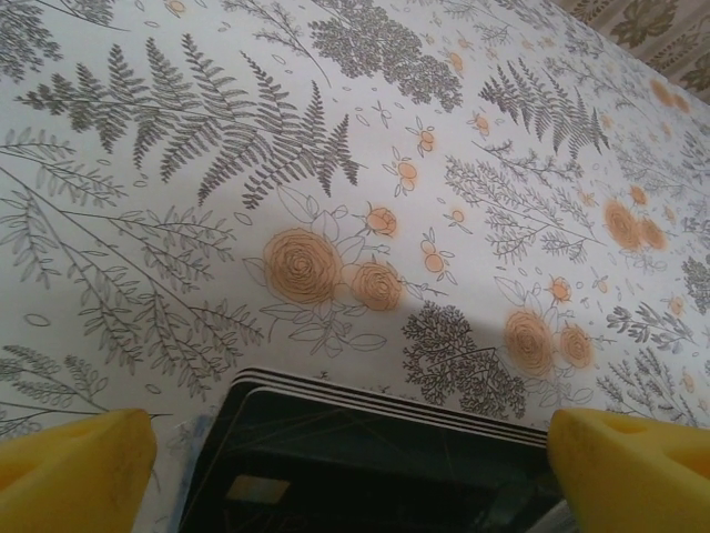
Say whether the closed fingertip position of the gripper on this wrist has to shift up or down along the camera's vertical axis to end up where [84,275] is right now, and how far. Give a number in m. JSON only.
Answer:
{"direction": "up", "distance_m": 0.031}

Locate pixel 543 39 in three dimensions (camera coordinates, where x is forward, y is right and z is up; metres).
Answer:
(0.419, 0.181, 0.223)

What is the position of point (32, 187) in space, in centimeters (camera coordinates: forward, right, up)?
(17.0, -12.9, 3.2)

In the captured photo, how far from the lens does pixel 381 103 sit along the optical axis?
0.279 m

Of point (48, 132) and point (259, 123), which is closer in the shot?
point (48, 132)

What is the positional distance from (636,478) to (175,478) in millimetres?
147

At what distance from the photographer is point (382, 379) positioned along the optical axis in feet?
0.684

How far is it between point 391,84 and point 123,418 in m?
0.268

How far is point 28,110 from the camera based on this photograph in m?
0.179

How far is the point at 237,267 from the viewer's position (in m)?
0.196

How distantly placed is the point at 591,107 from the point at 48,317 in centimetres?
45.9

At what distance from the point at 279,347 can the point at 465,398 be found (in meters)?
0.103

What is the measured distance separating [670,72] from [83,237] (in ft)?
2.232

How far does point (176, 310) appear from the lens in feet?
0.582

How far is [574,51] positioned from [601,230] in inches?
8.65

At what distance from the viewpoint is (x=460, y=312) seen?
0.246 metres

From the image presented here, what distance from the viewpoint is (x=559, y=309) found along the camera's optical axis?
0.285 meters

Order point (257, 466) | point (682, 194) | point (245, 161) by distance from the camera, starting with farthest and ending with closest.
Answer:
point (682, 194)
point (245, 161)
point (257, 466)

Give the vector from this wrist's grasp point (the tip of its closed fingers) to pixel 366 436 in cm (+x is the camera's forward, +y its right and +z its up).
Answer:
(9.8, 0.2, -4.1)

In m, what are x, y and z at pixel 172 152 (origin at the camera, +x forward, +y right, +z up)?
(0.202, -0.087, 0.054)

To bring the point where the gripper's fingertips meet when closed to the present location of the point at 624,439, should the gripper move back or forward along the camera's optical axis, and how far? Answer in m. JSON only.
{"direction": "back", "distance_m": 0.018}

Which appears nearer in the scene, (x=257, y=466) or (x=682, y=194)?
(x=257, y=466)

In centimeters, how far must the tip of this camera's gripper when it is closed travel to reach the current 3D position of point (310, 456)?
9.8

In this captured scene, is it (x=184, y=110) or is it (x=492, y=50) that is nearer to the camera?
(x=184, y=110)

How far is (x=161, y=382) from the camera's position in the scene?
0.165m

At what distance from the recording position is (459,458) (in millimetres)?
209

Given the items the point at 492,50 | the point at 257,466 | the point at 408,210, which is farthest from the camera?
the point at 492,50
